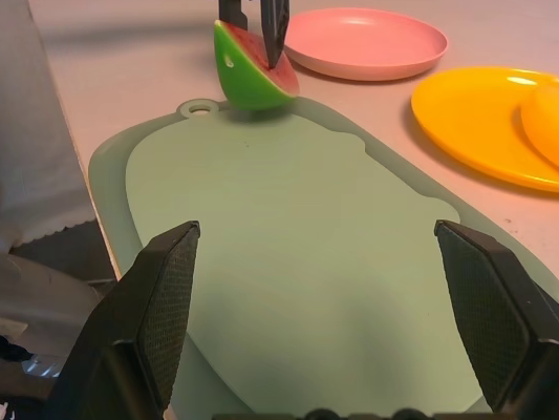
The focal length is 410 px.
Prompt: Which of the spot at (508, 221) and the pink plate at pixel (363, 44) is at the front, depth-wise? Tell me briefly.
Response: The spot at (508, 221), I think.

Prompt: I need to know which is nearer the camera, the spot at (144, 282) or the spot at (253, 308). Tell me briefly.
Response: the spot at (144, 282)

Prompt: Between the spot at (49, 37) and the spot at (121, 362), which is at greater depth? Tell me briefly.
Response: The spot at (49, 37), I'd say.

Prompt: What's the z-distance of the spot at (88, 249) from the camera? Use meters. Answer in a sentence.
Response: Its depth is about 1.37 m.

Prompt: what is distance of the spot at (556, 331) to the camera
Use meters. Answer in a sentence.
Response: It's about 0.08 m away.

